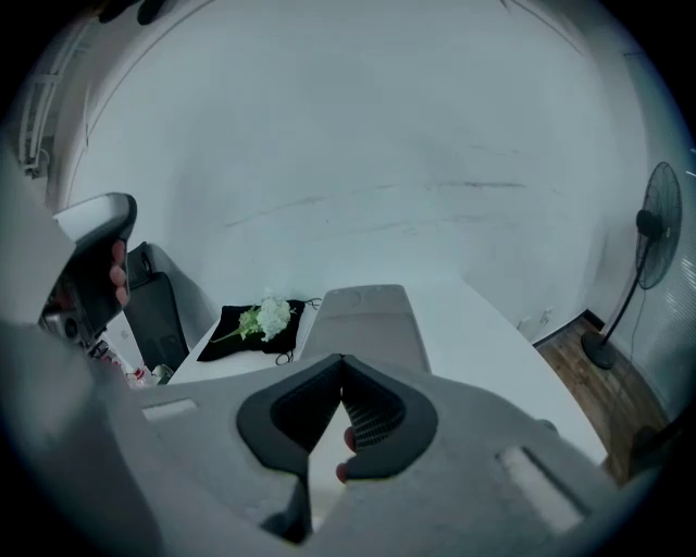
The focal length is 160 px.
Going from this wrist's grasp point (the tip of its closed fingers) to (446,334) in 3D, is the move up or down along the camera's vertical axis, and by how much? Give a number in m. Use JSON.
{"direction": "down", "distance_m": 0.086}

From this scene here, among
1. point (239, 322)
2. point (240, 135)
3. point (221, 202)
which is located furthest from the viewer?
point (239, 322)

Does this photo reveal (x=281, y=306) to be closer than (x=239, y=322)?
Yes

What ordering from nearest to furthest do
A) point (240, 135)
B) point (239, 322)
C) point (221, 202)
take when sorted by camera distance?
point (240, 135)
point (221, 202)
point (239, 322)

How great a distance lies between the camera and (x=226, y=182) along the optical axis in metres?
0.383

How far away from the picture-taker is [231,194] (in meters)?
0.398

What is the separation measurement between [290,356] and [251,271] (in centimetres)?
30.8

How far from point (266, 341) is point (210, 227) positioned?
0.409 m

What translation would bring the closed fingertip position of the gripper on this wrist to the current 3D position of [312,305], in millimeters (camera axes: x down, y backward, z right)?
(46, -414, -101)

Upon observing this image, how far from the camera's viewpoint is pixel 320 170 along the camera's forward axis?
1.237ft

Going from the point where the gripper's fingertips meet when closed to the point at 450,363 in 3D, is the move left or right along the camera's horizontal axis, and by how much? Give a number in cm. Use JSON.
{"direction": "right", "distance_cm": 21.6}

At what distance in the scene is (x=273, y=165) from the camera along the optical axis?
1.215ft

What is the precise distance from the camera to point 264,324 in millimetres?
385

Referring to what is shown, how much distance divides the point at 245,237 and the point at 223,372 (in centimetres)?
39.1

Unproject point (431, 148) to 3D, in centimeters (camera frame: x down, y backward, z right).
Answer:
(-33.3, -34.2, 22.5)

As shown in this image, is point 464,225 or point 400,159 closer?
point 400,159

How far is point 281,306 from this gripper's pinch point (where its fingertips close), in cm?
36.7

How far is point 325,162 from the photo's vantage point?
1.211 feet

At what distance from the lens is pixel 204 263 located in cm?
49.5

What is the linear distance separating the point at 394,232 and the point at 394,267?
0.342 feet

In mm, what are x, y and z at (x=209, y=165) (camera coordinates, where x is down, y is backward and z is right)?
(-330, -356, -413)

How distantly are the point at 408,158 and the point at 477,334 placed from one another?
0.466 metres

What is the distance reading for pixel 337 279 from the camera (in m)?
0.502

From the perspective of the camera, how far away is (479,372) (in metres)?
0.236

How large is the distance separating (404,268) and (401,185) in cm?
23.5

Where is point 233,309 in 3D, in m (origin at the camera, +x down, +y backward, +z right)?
(0.128, -0.527, -0.412)
